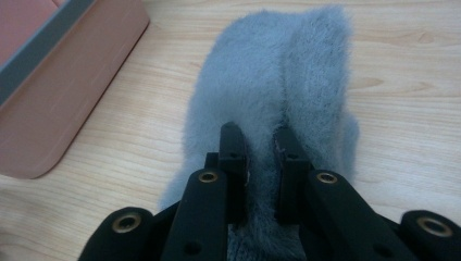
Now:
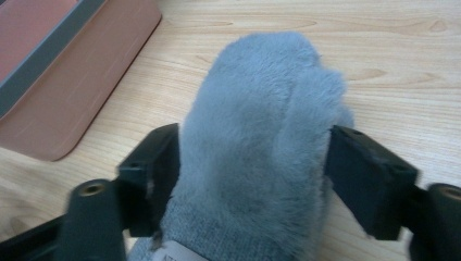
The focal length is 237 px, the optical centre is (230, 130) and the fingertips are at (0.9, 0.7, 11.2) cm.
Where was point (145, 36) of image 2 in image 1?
[133, 41]
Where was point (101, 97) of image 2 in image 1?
[88, 106]
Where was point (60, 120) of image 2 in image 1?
[43, 133]
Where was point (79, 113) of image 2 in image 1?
[65, 124]
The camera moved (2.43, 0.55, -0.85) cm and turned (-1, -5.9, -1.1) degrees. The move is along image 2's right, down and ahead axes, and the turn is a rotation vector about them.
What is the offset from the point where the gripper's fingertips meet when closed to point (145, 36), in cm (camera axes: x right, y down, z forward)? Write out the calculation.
Match in image 1: (133, 41)
Lens distortion: small
Without the rotation = (133, 41) rotated by (1, 5.9, 1.1) degrees = (162, 38)
Shift in x = 162 - 145 = 17 px
Pixels from centre = 162 - 230 = -68 px
Depth = (focal length · move right - pixels from centre · move ahead) / shift = (237 · 2.43 - (-68) · (-0.85)) / 17 = (575.91 - 57.8) / 17 = 518.11 / 17 = 30.5 cm
Right of the camera = (x - centre x) · depth / focal length = (145 - 230) · 30.5 / 237 = -10.9 cm
Down from the camera = (y - centre y) · depth / focal length = (36 - 130) · 30.5 / 237 = -12.1 cm
From the fingertips = (right, down, depth) - fingertips = (-10.9, -12.1, 30.5) - (0.9, 0.7, 11.2) = (-11.8, -12.8, 19.3) cm
Between the fingers? no
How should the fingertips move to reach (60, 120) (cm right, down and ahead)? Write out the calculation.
Match in image 1: (43, 133)
Lens distortion: small
Without the rotation = (43, 133) rotated by (1, 5.9, 1.1) degrees = (80, 126)
Shift in x = 80 - 60 = 20 px
Pixels from centre = 80 - 230 = -150 px
Depth = (focal length · move right - pixels from centre · move ahead) / shift = (237 · 2.43 - (-150) · (-0.85)) / 20 = (575.91 - 127.5) / 20 = 448.41 / 20 = 22.4 cm
Right of the camera = (x - centre x) · depth / focal length = (60 - 230) · 22.4 / 237 = -16.1 cm
Down from the camera = (y - centre y) · depth / focal length = (120 - 130) · 22.4 / 237 = -0.9 cm
From the fingertips = (right, down, depth) - fingertips = (-16.1, -0.9, 22.4) - (0.9, 0.7, 11.2) = (-17.0, -1.6, 11.2) cm
Between the fingers? no
